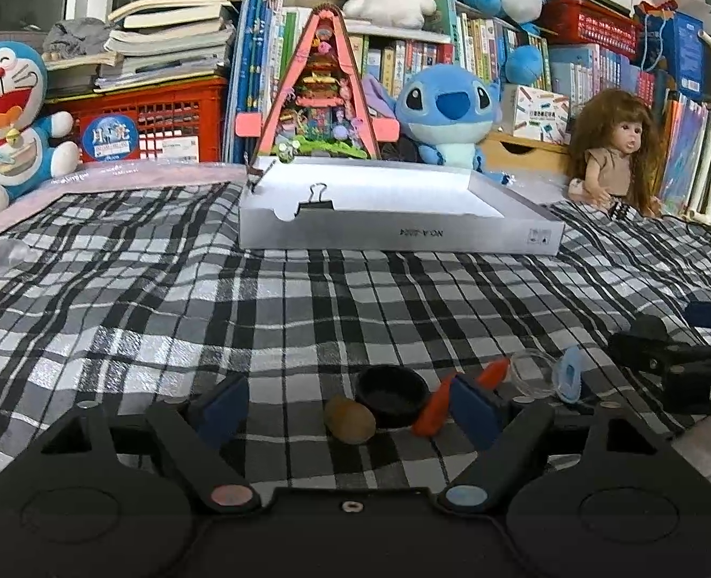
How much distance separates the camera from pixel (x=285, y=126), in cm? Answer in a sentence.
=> The camera is 49.5cm from pixel (x=285, y=126).
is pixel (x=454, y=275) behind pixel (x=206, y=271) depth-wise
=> Yes
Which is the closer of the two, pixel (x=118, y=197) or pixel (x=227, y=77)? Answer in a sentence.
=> Pixel (x=118, y=197) is nearer the lens.
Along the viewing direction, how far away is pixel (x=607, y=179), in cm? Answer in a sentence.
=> Its depth is about 56.7cm.
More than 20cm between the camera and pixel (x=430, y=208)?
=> Yes
